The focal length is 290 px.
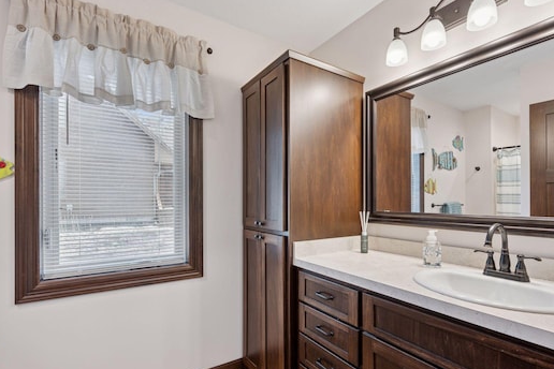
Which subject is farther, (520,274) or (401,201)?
(401,201)

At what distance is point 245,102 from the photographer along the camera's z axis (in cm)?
223

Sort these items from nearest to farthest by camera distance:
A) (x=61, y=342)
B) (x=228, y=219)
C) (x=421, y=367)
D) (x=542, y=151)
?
1. (x=421, y=367)
2. (x=542, y=151)
3. (x=61, y=342)
4. (x=228, y=219)

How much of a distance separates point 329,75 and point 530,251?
143 centimetres

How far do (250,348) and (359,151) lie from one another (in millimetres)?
1582

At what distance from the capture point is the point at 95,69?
1749 millimetres

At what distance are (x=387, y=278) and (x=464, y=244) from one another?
1.87ft

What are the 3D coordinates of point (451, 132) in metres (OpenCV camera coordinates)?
(0.99, -0.29, 1.59)

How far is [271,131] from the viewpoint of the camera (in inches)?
72.8

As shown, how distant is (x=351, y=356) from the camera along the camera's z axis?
124cm

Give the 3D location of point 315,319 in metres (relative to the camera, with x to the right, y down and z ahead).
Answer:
(0.20, 0.71, 1.48)

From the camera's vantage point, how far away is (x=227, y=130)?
2206 millimetres

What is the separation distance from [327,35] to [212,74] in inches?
38.8

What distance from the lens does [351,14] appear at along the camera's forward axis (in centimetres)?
210

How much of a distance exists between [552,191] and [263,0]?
195cm

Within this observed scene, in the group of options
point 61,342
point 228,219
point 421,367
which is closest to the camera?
point 421,367

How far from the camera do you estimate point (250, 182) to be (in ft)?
6.93

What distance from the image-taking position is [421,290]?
1.02 meters

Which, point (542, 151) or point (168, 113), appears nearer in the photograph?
point (542, 151)

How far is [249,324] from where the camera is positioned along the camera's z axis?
2055 mm

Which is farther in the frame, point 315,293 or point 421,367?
point 315,293

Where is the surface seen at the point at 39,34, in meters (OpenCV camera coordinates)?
(-1.20, -0.75, 1.62)

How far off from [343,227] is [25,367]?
1870mm
